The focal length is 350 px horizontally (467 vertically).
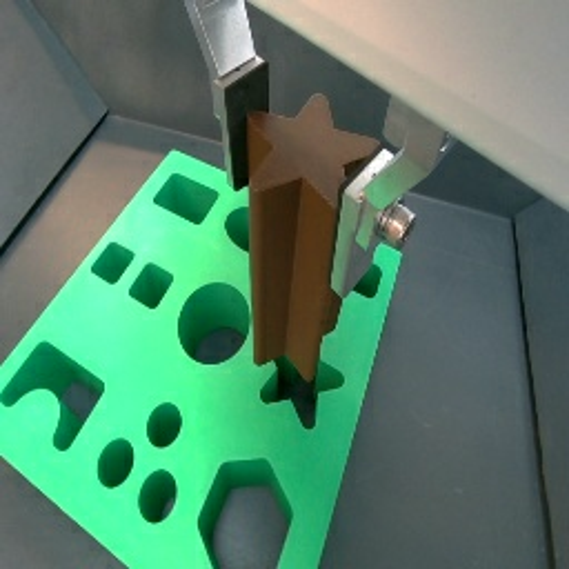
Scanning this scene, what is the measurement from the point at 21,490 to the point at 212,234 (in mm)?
197

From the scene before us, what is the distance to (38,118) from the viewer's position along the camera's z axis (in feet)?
1.28

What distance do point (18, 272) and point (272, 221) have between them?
0.32 meters

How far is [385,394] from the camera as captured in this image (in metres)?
0.28

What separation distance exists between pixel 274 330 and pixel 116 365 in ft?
0.41

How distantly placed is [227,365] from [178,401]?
0.04 metres

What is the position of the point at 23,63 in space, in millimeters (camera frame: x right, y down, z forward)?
(-290, -189, 391)

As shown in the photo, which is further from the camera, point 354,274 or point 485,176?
point 485,176

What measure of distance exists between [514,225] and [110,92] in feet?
1.60

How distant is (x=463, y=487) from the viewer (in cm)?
24.9

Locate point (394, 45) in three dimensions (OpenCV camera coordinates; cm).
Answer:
(2.4, -3.7, 7.1)

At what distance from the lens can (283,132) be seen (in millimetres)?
142

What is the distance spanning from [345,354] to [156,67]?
0.34m

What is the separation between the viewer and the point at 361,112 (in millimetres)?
361

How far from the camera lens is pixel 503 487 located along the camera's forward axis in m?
0.25

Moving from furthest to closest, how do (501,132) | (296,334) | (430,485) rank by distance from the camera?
1. (430,485)
2. (296,334)
3. (501,132)

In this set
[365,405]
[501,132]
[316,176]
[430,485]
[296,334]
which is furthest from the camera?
[365,405]

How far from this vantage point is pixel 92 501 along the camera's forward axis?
0.650 feet

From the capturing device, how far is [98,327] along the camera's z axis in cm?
25.0

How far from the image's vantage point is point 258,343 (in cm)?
18.1

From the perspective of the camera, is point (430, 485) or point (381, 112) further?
point (381, 112)

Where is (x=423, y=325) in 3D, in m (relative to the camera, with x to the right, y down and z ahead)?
(0.130, 0.028, 0.309)
